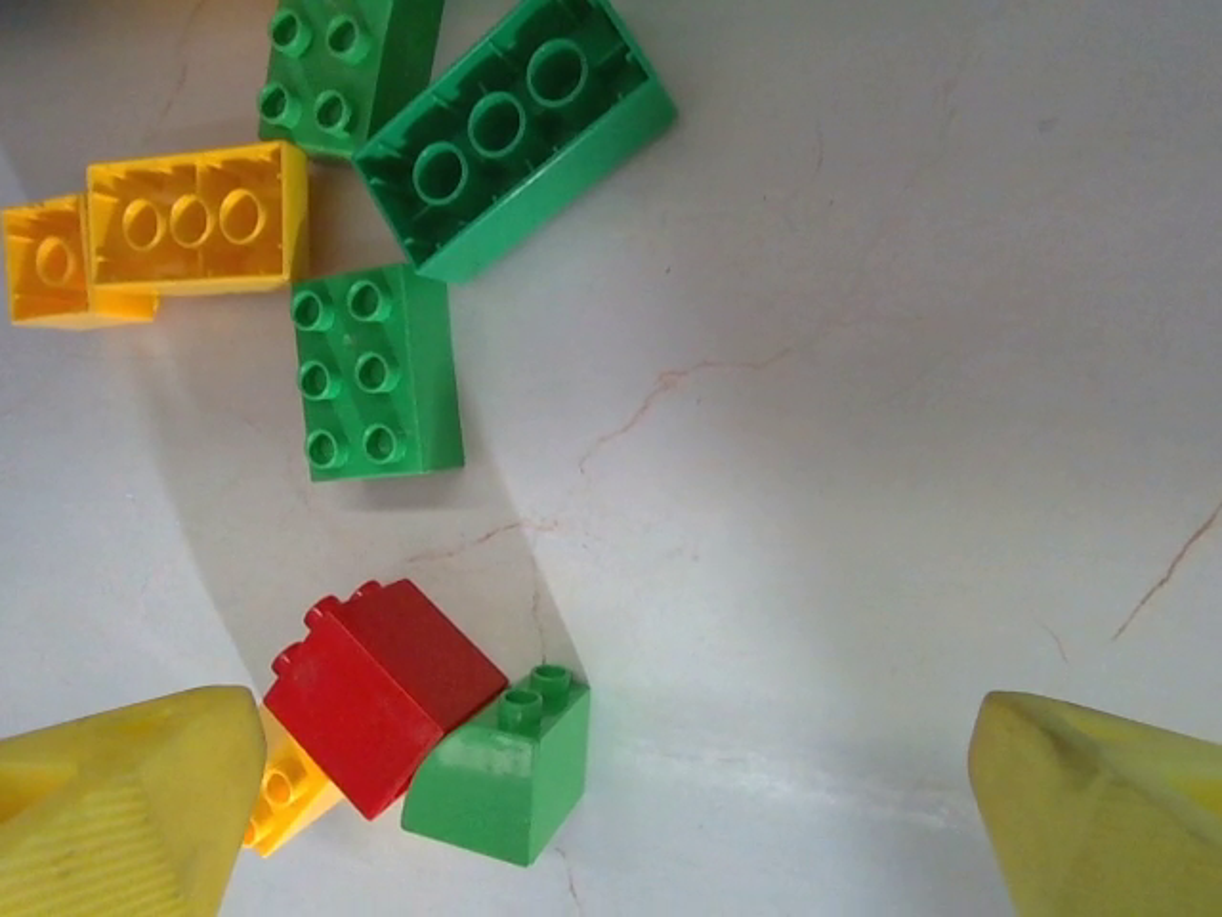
If the photo is trimmed a little at a time from the bottom, which of the green sloped brick near (501, 765) or the yellow brick near (191, 220) gets cut off first? Return JSON.
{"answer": "the green sloped brick"}

To put the green sloped brick near (501, 765) on the opposite side of the yellow brick near (191, 220) in the camera's view, should it be moved left or right? Return JSON.
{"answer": "left"}

Approaching the yellow brick near (191, 220) to sweep it over to the red brick near (382, 688): come at it from the left or right, in camera terms? Return JSON.
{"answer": "left"}

Would nudging the camera leftward bring the red brick near (382, 688) closer to the middle of the view? Return JSON.
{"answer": "yes"}

In pixel coordinates where y counts downward from the top row, which of the yellow brick near (191, 220) or the red brick near (382, 688) has the smaller y value? Return JSON.
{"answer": "the yellow brick"}

